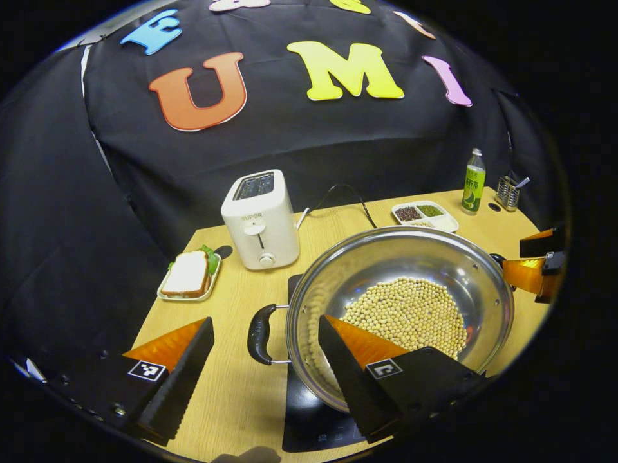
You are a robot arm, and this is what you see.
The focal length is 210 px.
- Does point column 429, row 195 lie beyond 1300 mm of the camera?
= No
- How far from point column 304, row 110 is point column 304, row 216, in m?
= 0.340
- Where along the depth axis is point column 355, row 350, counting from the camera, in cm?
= 9.5
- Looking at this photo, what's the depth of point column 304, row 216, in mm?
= 553
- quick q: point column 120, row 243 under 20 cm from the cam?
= No
